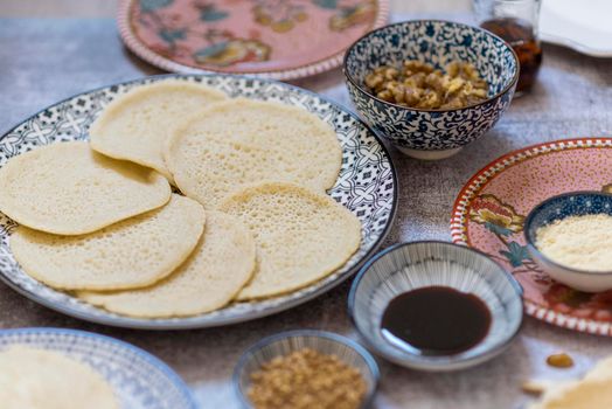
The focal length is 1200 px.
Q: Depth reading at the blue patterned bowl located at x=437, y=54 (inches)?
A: 36.2 inches
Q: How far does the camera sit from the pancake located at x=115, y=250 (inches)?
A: 29.7 inches
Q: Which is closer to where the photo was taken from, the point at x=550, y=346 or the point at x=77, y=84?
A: the point at x=550, y=346
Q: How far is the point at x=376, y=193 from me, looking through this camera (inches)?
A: 32.0 inches
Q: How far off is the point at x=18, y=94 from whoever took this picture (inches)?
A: 38.2 inches
